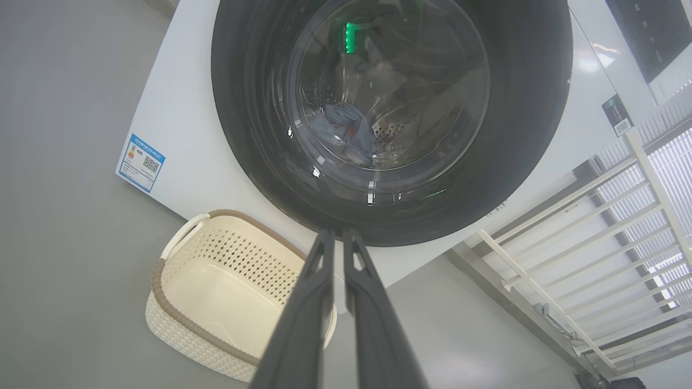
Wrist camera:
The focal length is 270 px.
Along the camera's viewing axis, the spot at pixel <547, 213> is 143cm out.
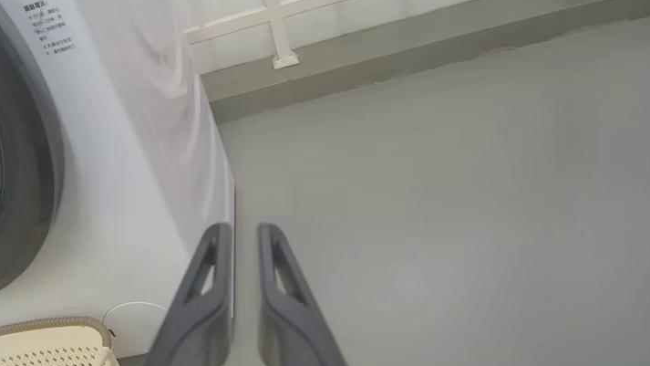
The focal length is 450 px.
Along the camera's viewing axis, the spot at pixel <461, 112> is 109cm out.
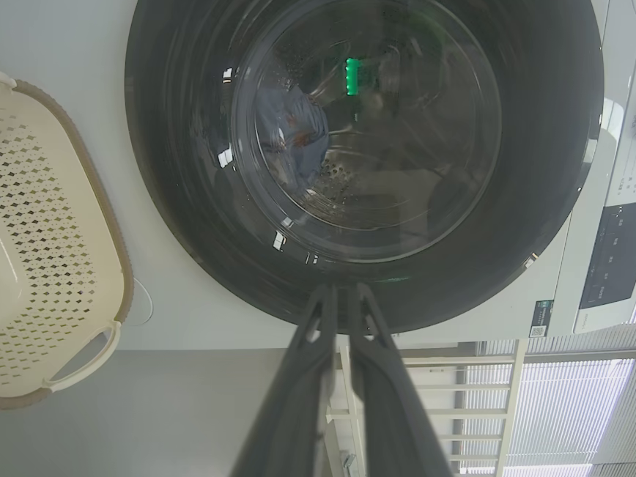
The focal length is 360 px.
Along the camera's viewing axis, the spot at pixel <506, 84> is 35cm out.
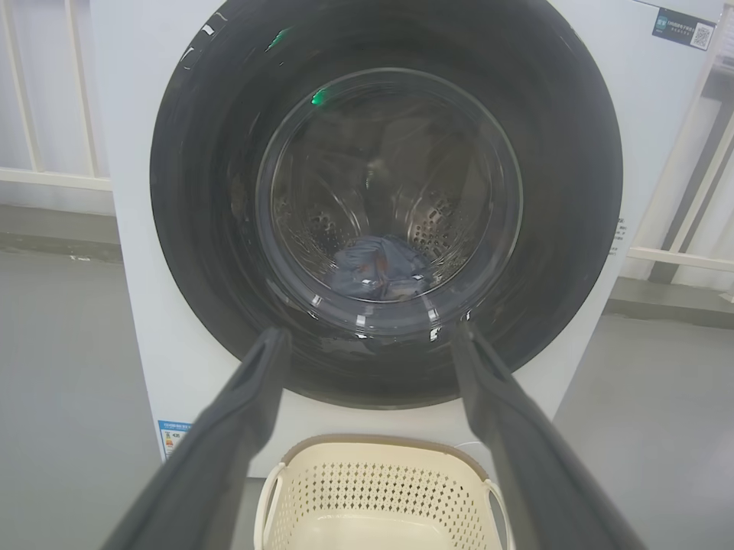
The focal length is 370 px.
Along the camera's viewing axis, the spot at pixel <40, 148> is 117cm out.
